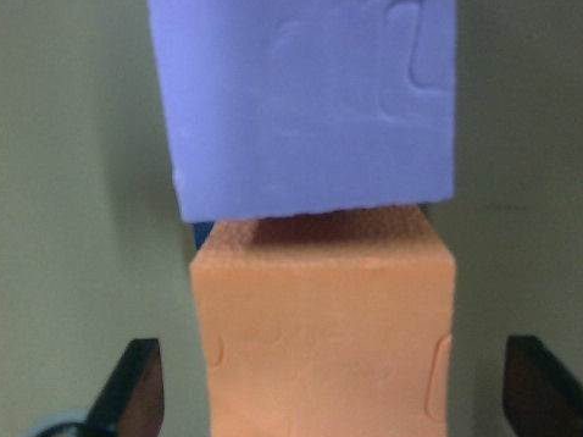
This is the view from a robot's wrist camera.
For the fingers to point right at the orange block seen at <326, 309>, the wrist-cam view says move up.
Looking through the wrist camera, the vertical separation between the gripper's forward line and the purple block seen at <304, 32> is 8.2 cm up.
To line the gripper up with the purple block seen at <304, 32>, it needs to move 0.8 cm left.
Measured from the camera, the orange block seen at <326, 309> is 13.3 cm away.
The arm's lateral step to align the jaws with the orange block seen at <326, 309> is 0.3 cm left.
